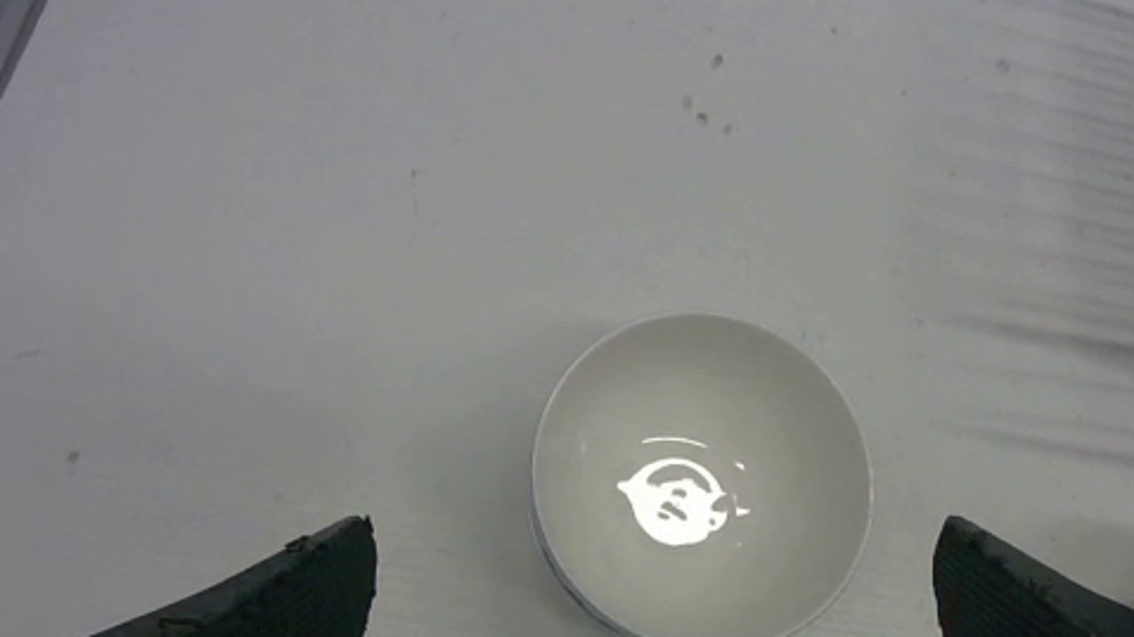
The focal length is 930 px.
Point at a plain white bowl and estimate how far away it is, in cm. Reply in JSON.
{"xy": [704, 481], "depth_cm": 36.6}
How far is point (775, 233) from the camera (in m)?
0.448
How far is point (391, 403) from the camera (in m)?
0.386
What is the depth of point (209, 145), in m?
0.409
